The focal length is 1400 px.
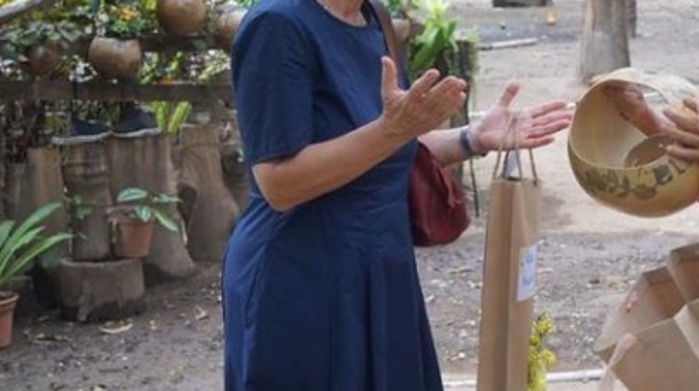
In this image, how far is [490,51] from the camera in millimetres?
15750

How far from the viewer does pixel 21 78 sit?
6.56 m

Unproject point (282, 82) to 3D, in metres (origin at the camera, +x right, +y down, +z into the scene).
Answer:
(-0.11, -0.18, 2.27)

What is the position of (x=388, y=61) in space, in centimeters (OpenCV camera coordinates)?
(6, -22, 227)

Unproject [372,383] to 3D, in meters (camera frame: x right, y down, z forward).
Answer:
(0.04, 0.32, 2.43)

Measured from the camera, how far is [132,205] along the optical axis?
631 centimetres

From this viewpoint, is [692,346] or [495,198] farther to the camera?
[495,198]

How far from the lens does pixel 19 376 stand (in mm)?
5635

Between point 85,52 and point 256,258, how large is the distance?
4481 mm

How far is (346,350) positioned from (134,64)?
443 cm

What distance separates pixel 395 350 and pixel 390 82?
499mm

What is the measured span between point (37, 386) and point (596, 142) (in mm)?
3558

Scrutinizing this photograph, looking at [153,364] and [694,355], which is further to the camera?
[153,364]

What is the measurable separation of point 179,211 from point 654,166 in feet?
15.8

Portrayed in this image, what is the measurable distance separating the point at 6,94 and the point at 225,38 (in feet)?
3.39

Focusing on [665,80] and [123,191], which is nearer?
[665,80]

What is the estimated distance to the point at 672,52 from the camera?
1542 centimetres

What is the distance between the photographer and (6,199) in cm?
614

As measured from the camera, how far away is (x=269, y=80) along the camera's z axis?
2.27m

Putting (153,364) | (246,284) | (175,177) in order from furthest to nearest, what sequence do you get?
(175,177) > (153,364) > (246,284)

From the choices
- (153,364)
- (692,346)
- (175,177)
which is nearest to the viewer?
(692,346)

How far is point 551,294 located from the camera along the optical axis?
6.48 m

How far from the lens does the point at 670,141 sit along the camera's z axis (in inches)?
88.8
